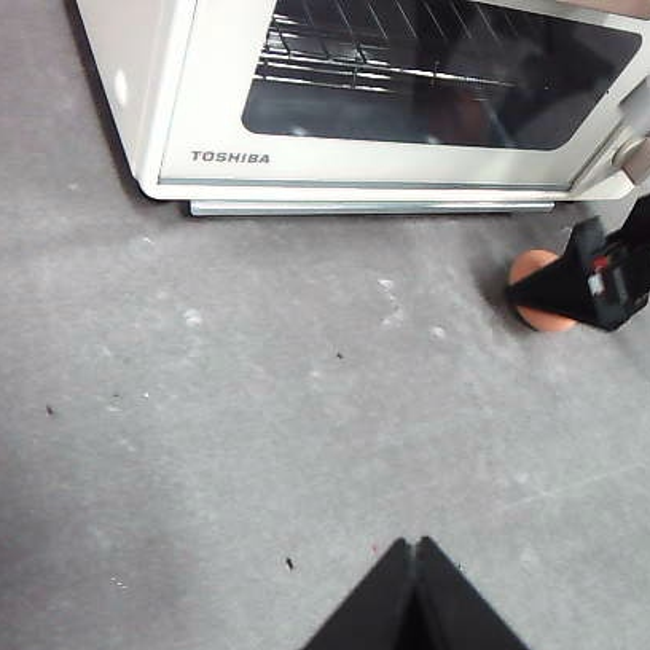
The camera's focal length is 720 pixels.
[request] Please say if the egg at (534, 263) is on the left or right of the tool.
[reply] right
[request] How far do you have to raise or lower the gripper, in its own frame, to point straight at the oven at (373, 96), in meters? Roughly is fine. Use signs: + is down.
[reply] -0.08
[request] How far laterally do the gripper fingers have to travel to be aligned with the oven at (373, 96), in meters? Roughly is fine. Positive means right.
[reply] -0.02
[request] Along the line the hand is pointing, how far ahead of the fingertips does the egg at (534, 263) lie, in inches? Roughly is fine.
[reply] 14
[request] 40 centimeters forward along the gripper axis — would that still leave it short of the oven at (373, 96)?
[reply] No.
